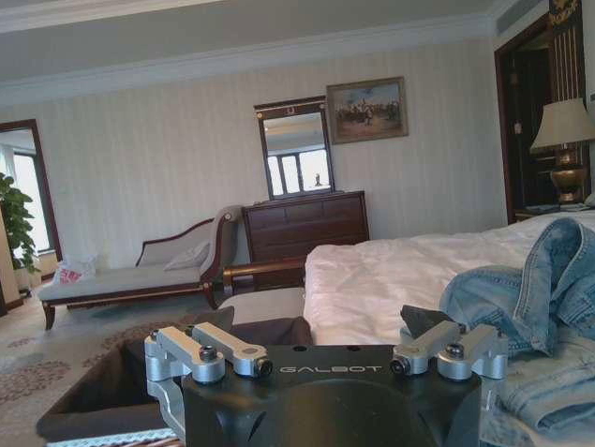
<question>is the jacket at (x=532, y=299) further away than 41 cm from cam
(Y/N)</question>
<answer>Y</answer>
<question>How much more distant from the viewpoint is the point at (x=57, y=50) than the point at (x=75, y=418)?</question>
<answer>274 cm</answer>
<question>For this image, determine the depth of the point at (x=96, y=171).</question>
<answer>394 cm</answer>
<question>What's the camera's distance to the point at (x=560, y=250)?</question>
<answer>62 cm</answer>
